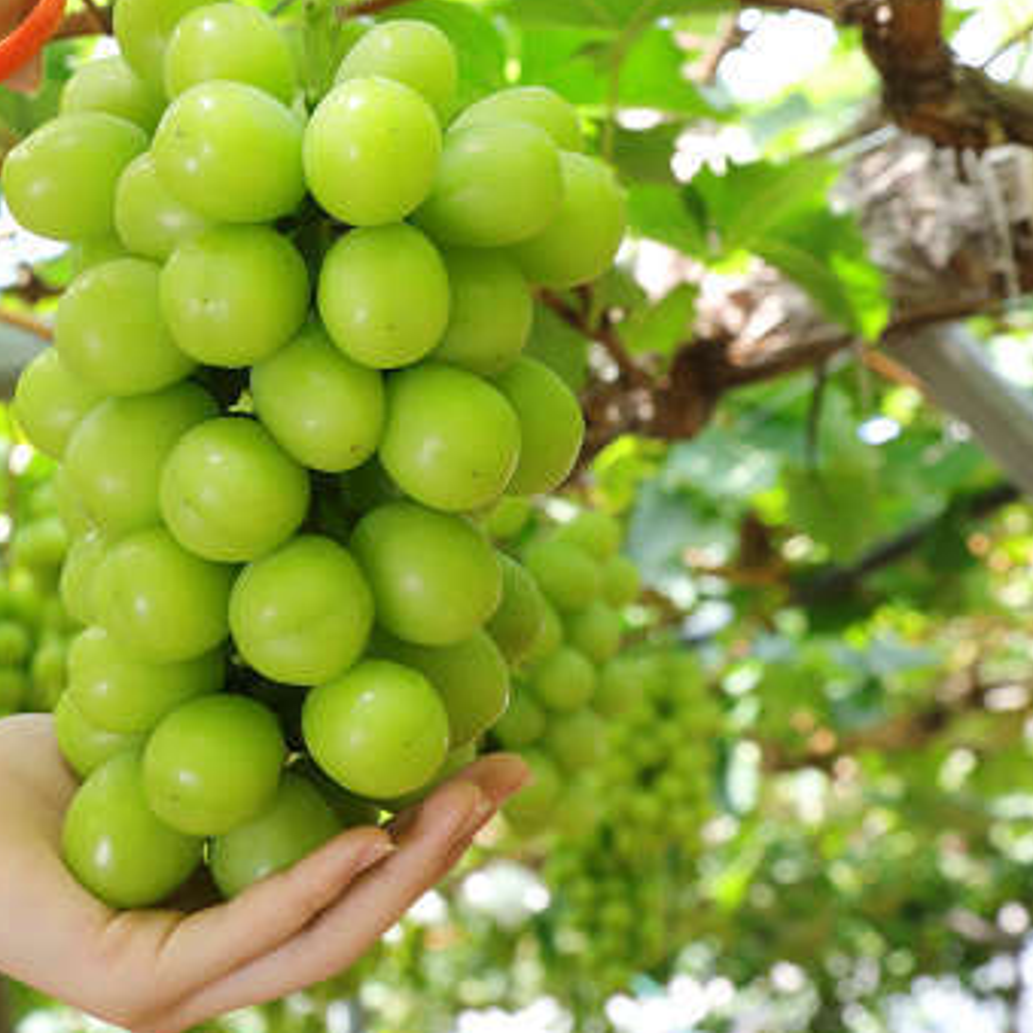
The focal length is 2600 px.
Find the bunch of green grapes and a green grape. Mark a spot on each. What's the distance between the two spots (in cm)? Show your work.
Bunch of green grapes: pixel (287, 418), depth ≈ 50.7 cm
Green grape: pixel (230, 153), depth ≈ 49.3 cm
Gap across the image ≈ 5.2 cm
Depth gap = 50.7 - 49.3 = 1.4 cm
Distance = √(gap across the image² + depth gap²) = √(5.2² + 1.4²) = 5.4 cm
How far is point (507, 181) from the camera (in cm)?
50.6
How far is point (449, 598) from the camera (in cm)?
51.0
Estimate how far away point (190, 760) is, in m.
0.513
